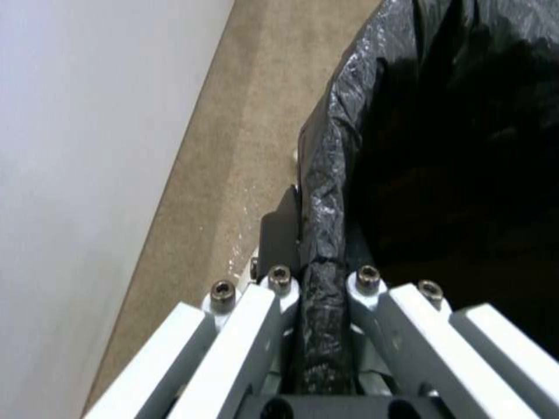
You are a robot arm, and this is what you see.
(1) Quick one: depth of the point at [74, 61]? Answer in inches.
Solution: From the viewpoint of this photo, the point at [74, 61] is 14.8in away.
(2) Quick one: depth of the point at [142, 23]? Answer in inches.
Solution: From the viewpoint of this photo, the point at [142, 23] is 20.8in away.
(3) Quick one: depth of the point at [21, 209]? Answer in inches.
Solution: From the viewpoint of this photo, the point at [21, 209] is 12.4in away.
